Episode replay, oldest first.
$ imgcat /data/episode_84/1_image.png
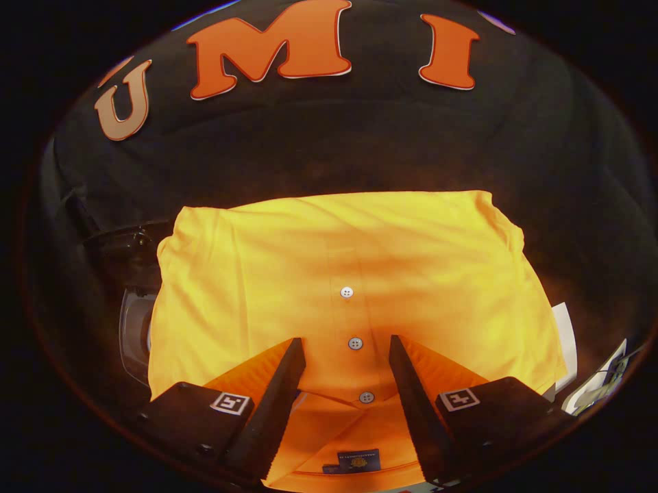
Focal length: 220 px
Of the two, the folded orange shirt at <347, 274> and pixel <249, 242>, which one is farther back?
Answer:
Pixel <249, 242>
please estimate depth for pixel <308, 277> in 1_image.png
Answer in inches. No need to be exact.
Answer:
About 6 inches
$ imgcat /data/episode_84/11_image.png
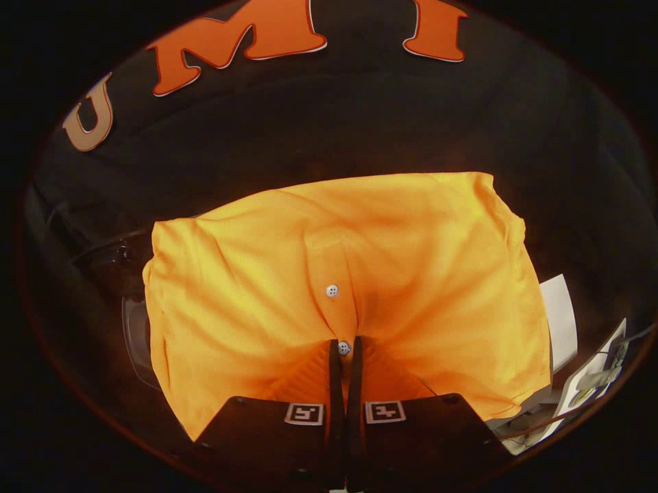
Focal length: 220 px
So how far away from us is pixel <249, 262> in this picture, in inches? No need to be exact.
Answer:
About 7 inches
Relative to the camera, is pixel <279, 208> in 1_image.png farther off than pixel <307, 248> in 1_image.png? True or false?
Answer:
True
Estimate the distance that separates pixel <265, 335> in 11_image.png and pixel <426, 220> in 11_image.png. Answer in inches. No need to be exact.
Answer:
About 6 inches
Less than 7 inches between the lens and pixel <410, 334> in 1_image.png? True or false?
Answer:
True
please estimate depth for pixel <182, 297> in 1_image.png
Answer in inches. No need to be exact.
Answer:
About 6 inches
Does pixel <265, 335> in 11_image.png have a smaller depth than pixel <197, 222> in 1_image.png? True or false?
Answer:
True
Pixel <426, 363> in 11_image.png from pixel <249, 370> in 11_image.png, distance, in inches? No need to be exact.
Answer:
About 5 inches
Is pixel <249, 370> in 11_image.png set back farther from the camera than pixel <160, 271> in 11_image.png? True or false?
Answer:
False
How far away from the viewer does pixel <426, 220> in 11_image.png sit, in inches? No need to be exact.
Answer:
About 7 inches
